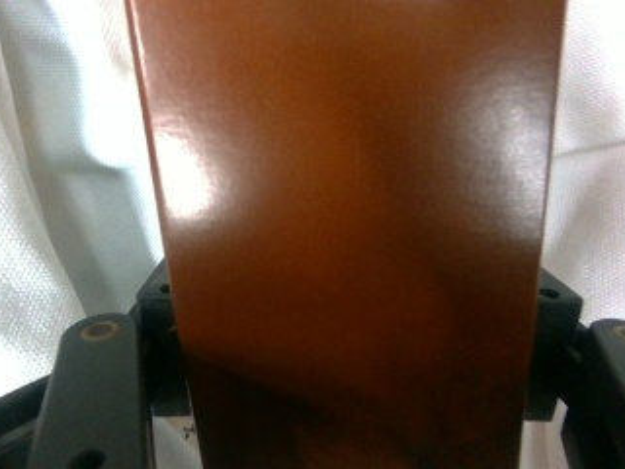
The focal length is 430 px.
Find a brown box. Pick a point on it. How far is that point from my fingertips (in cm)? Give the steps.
Where the fingertips would meet: at (327, 258), depth ≈ 11.2 cm
Brown box: at (350, 213), depth ≈ 6.0 cm
Ahead = object depth − fingertip depth = 6.0 − 11.2 = -5.2 cm
Right of the fingertips ≈ -0.1 cm
Down from the fingertips ≈ -0.9 cm
Straight-line distance = √(ahead² + right² + down²) = √((-5.2)² + (-0.1)² + (-0.9)²) = 5.3 cm
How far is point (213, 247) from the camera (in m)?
0.062
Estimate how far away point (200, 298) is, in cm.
6.5
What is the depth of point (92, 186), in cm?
12.0
